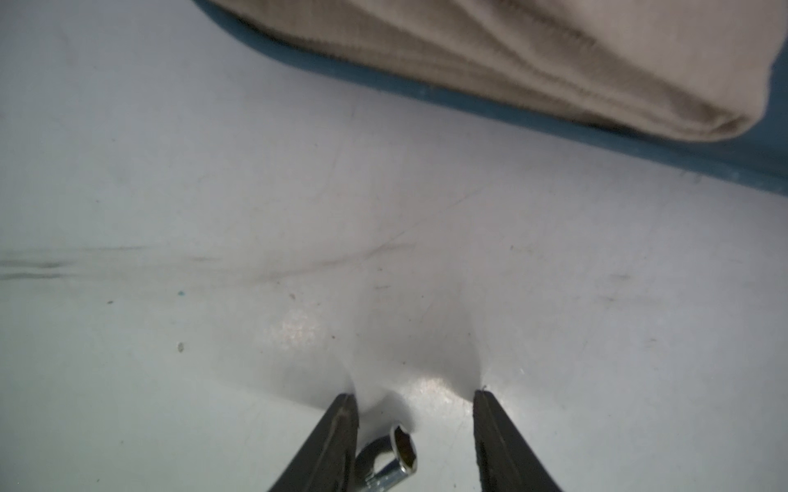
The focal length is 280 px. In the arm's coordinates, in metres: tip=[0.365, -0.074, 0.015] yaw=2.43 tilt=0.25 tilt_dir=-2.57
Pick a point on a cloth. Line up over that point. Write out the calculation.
Cloth: pixel (660, 67)
Going straight down, the gripper lands at: (403, 397)
Error right in the image ≈ 0.048 m
Error up in the image ≈ 0.090 m
Image right, in the arm's axes = (cos(yaw), sin(yaw)) = (cos(2.43), sin(2.43)) = (-0.757, 0.653)
Image up, in the arm's axes = (-sin(yaw), cos(yaw)) = (-0.653, -0.757)
Move = error right × image right + error up × image up = 0.048 × (-0.757, 0.653) + 0.090 × (-0.653, -0.757) = (-0.095, -0.037) m
Target = tip + move = (0.365, -0.074) + (-0.095, -0.037) = (0.270, -0.111) m
Distance to move = √((-0.095)² + (-0.037)²) = 0.102 m
Lined up already (within 0.02 m)? 0.102 ≥ 0.02, so no
